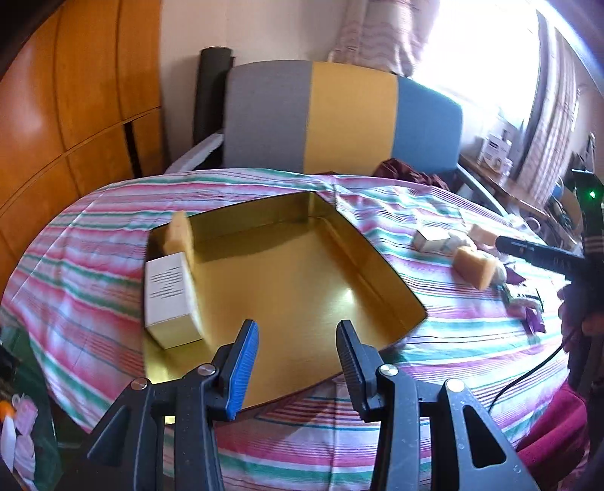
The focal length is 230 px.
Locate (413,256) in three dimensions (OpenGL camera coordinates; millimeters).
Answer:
(194, 11, -352)

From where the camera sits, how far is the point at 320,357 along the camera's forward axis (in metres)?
0.231

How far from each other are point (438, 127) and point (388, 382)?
115.6 centimetres

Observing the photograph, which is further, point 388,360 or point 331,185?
point 331,185

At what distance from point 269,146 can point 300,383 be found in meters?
0.953

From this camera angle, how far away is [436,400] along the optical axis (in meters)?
0.061

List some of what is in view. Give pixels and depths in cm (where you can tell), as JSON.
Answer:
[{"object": "chair", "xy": [339, 117], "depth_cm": 81.9}, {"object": "counter", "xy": [94, 241]}, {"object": "yellow sponge", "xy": [181, 236], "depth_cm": 26.5}, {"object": "bright curtained window", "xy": [483, 57]}, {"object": "white box", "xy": [167, 298], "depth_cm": 20.8}, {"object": "shallow gold tray", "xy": [302, 279], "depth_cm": 30.5}]

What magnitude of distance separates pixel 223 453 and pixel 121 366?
155 millimetres

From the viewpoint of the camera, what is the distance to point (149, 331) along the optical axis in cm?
19.0

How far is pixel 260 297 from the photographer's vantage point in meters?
0.283

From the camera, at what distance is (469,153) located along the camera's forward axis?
41.34 inches

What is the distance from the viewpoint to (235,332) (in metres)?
0.246

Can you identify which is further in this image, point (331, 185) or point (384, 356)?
point (331, 185)

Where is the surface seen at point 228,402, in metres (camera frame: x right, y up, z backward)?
(-0.023, -0.047, -0.065)

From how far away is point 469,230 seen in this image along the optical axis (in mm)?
426

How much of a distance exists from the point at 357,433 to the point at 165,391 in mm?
186

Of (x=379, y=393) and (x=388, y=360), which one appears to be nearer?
(x=379, y=393)

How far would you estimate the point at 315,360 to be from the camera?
22.9cm
